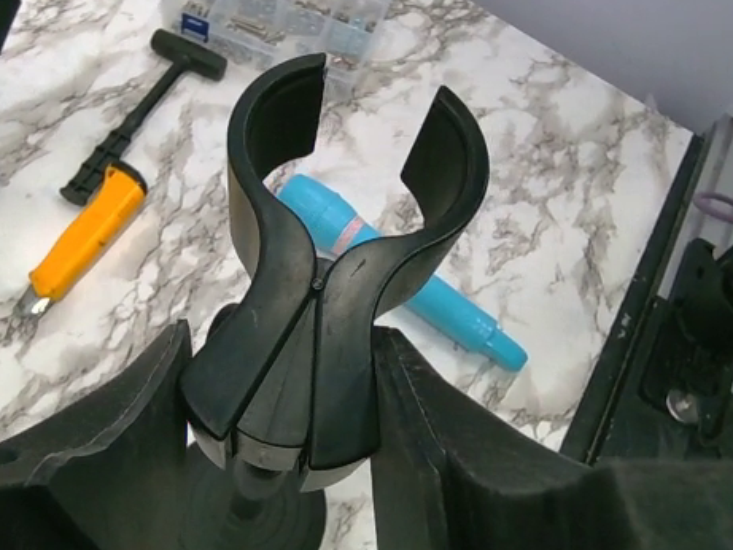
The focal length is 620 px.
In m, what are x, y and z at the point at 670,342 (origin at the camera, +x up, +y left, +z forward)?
(-0.059, -0.263, 0.561)

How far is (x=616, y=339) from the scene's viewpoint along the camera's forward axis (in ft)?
1.825

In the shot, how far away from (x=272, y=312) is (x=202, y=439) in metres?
0.028

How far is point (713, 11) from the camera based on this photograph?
0.671 m

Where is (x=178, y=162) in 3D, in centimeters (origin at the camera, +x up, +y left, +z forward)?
(9.7, 16.3, 52.6)

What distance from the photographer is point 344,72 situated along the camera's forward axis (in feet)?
1.938

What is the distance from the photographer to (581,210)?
24.48 inches

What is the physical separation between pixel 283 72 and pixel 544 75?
0.623 meters

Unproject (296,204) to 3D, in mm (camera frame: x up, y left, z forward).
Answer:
(56, 56, 492)

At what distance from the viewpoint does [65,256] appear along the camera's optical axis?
1.440ft

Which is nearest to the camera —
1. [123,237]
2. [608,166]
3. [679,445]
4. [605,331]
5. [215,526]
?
[215,526]

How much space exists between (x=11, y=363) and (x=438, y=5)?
1.932 ft

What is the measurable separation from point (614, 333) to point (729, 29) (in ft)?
1.217

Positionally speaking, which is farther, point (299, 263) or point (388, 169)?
point (388, 169)

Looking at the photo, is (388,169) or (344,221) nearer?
(344,221)

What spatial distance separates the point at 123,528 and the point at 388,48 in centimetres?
65.0

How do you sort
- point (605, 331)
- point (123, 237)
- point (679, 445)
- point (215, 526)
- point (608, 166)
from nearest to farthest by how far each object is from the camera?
point (215, 526) → point (123, 237) → point (679, 445) → point (605, 331) → point (608, 166)

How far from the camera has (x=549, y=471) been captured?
0.227 ft

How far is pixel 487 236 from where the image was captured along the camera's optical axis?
0.575 metres

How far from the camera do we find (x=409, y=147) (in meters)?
0.603

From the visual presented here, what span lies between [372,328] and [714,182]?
68.5cm

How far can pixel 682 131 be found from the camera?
28.48 inches

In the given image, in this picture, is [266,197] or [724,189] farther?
[724,189]
